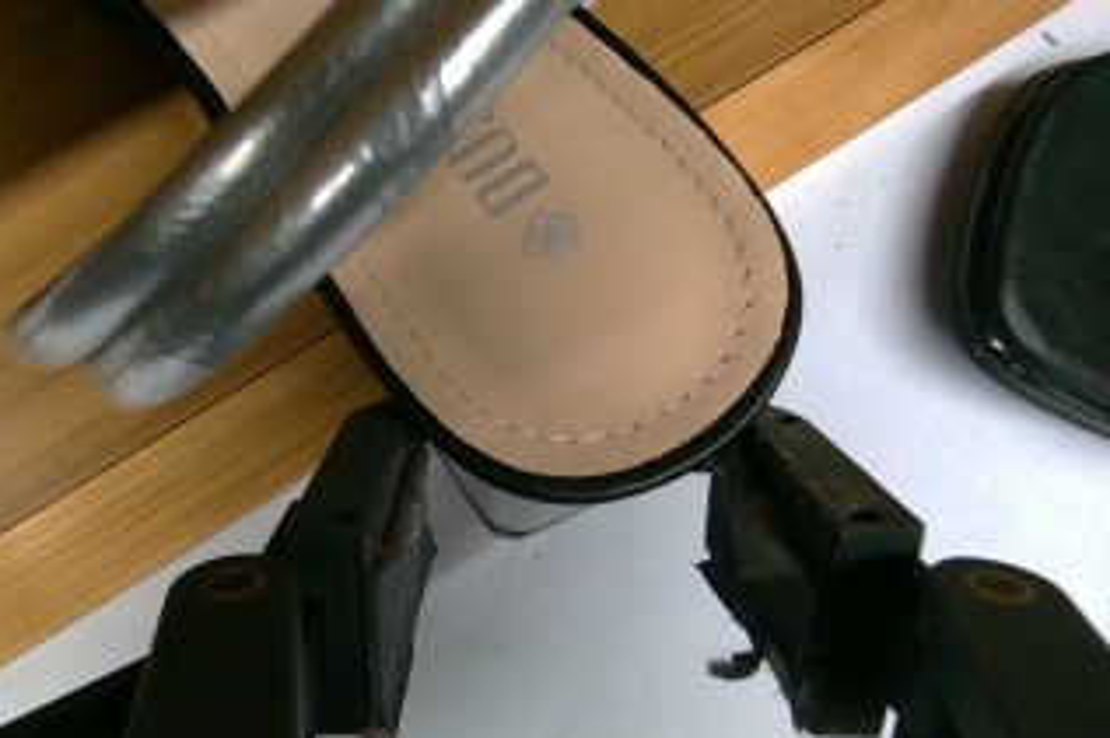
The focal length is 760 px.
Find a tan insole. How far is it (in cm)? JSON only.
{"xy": [565, 285], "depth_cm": 9.2}
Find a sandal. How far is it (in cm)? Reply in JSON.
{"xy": [1104, 250], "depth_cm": 14.6}
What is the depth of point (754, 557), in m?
0.083
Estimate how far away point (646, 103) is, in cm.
9.8
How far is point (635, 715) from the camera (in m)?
0.150
